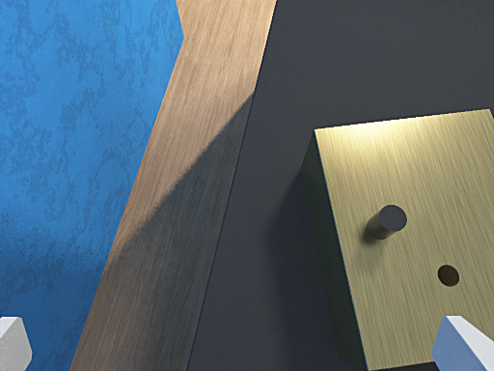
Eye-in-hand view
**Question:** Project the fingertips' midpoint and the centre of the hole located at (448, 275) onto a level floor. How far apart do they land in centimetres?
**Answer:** 14

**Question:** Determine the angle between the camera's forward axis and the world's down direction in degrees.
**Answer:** 20

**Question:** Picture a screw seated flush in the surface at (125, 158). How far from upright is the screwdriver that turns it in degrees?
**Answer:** 90

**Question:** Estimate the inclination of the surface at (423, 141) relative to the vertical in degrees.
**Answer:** 90

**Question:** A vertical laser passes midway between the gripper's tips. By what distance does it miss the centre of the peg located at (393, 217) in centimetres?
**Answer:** 12

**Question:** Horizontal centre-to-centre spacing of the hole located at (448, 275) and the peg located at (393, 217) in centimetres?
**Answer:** 5

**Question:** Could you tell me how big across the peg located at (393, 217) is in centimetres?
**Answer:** 2

